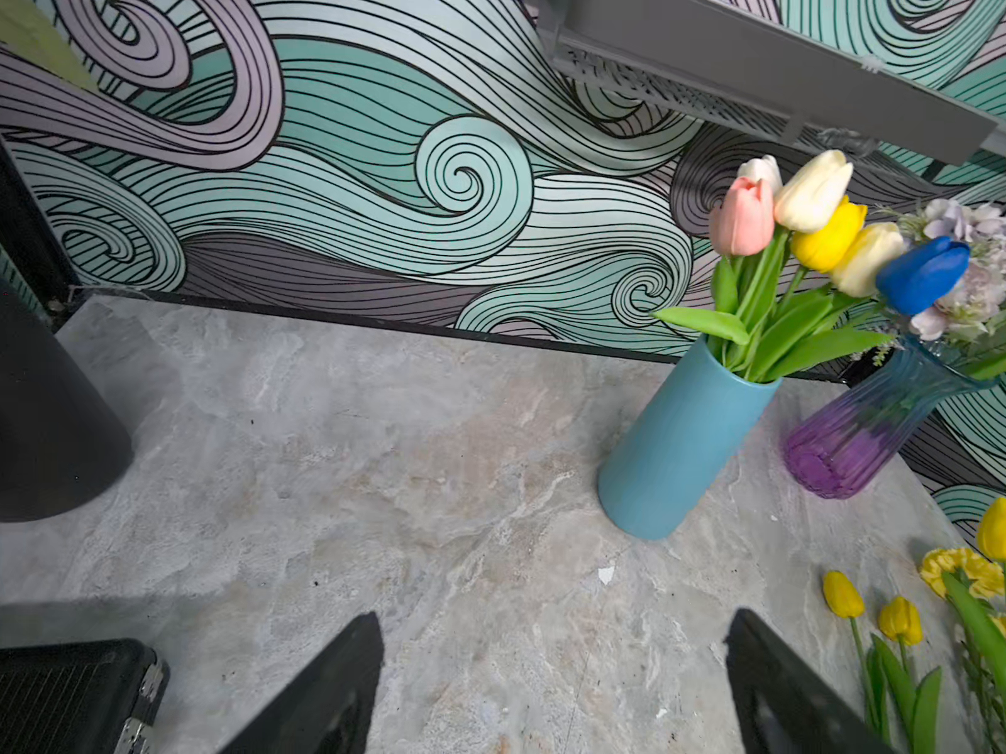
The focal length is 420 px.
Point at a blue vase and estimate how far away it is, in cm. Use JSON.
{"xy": [706, 406], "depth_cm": 33.9}
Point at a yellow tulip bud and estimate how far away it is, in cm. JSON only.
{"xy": [844, 601], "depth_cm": 45.2}
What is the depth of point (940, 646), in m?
0.469
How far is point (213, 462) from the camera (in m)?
0.397
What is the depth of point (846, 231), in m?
0.271
